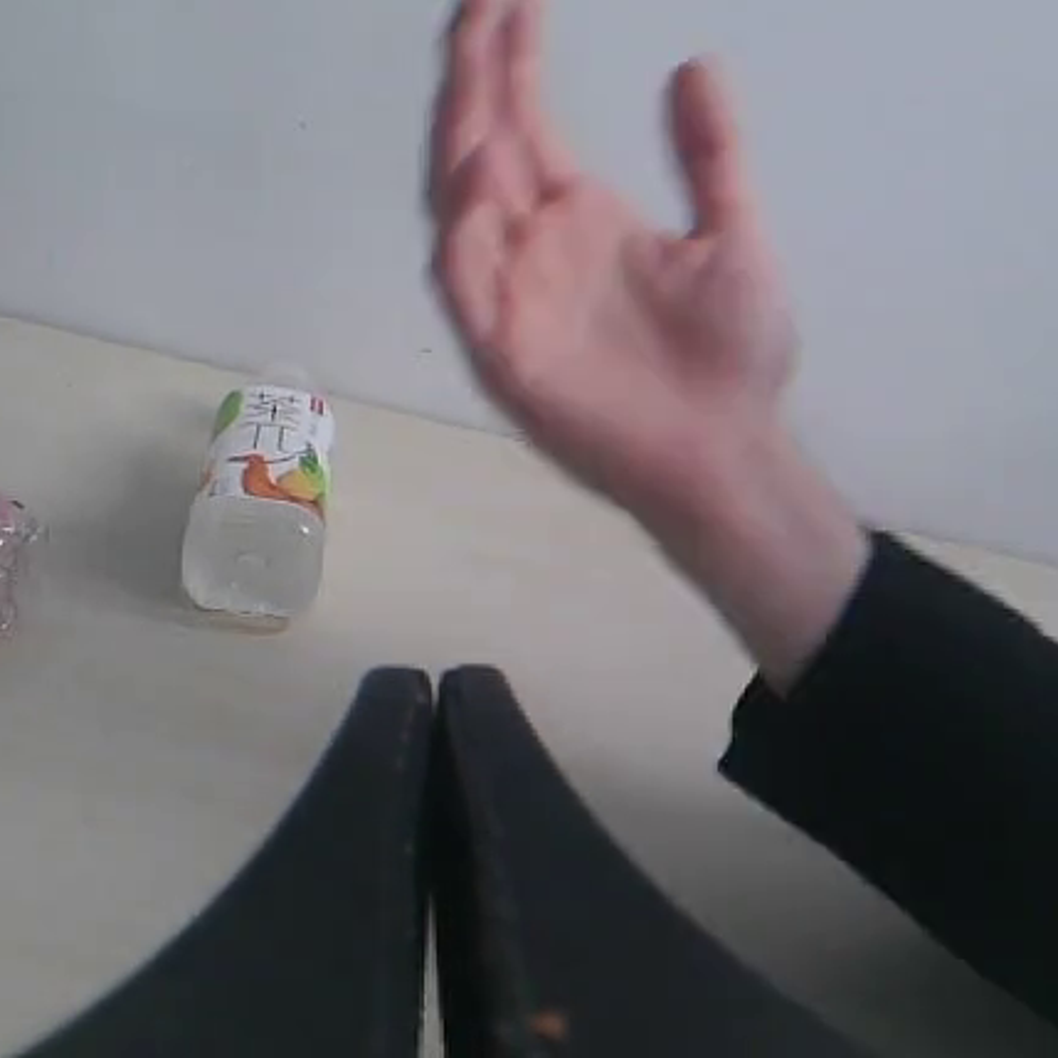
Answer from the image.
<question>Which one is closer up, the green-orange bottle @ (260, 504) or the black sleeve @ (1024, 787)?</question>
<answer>The black sleeve.</answer>
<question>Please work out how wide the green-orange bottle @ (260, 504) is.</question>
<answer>About 5.9 centimetres.</answer>
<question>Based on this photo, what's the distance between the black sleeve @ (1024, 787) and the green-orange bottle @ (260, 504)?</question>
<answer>My estimate is 31.9 centimetres.</answer>
